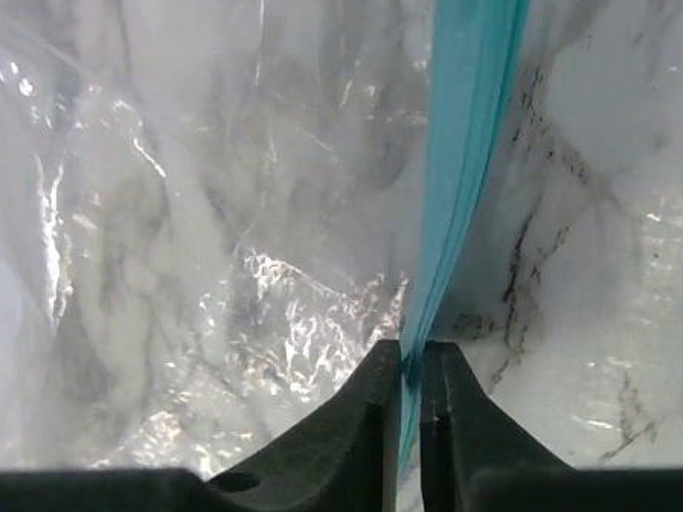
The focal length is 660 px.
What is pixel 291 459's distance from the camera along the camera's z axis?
0.275ft

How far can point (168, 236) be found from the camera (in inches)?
6.61

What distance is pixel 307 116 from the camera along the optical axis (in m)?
0.14

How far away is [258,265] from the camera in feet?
0.54

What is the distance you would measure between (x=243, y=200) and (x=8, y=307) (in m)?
0.08

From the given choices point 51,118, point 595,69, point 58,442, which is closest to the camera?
point 595,69

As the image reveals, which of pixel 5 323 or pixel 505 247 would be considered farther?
pixel 5 323

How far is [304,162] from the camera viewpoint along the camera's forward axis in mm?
149

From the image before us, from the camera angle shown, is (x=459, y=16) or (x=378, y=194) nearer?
(x=459, y=16)

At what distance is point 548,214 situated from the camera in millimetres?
136

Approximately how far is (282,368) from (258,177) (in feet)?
0.17

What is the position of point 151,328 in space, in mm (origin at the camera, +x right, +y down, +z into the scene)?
(-48, 19, 182)

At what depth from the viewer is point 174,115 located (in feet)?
0.50

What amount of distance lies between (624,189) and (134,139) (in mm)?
109

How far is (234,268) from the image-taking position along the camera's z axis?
0.17 meters

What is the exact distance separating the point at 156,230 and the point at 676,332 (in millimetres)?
124

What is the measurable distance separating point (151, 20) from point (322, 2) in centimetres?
3.8

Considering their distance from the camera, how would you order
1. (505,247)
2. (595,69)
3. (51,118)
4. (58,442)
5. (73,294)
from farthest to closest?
(58,442) → (73,294) → (51,118) → (505,247) → (595,69)

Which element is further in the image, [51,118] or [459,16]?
[51,118]

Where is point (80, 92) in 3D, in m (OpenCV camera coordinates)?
(-0.057, -0.036, 0.159)

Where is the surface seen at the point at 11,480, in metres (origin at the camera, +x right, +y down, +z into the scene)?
(-0.016, 0.011, 0.036)

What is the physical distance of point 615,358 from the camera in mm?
144

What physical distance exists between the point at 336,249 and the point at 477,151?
0.134 feet
